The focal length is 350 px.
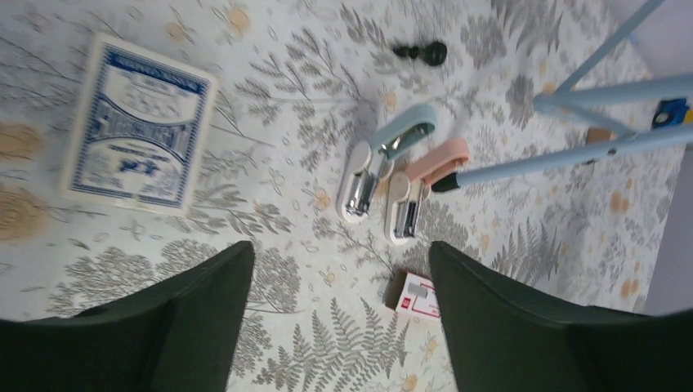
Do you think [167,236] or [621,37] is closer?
[167,236]

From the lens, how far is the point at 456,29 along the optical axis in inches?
13.54

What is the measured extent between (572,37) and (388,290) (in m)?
0.412

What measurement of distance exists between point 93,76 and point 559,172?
51.1 centimetres

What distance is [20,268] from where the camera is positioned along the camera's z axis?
19.1 cm

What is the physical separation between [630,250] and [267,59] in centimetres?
71.0

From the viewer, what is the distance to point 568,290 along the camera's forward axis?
0.522 meters

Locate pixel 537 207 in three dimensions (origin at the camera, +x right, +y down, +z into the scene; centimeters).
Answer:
(24.5, 0.9, 45.2)

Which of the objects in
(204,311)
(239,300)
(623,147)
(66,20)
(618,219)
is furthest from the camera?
(618,219)

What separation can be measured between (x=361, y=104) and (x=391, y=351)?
9.30 inches

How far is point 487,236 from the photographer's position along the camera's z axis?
0.404 meters

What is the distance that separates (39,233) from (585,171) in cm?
61.1

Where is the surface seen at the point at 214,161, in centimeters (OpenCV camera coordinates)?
(-9.1, -2.6, 23.8)

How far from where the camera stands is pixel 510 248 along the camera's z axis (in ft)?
1.411

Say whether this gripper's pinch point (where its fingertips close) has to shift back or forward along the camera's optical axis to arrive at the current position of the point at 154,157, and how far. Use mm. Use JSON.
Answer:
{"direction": "forward", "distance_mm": 53}

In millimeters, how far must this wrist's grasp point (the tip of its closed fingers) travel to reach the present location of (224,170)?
131

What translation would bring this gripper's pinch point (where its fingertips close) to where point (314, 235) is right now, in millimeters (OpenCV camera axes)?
(-25, 10, 136)

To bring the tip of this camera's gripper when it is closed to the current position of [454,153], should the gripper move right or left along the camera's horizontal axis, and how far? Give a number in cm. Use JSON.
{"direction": "right", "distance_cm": 8.2}

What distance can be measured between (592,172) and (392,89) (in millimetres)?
394

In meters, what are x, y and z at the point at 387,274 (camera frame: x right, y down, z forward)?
(0.037, 0.070, 0.330)

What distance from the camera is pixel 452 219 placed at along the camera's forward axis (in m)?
0.369

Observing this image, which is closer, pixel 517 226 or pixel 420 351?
pixel 420 351

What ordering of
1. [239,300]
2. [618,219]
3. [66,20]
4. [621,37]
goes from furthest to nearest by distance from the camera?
1. [618,219]
2. [621,37]
3. [66,20]
4. [239,300]

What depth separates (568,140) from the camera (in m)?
0.476

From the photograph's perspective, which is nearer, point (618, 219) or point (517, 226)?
point (517, 226)

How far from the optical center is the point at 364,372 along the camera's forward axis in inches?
12.90

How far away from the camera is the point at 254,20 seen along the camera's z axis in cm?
24.2
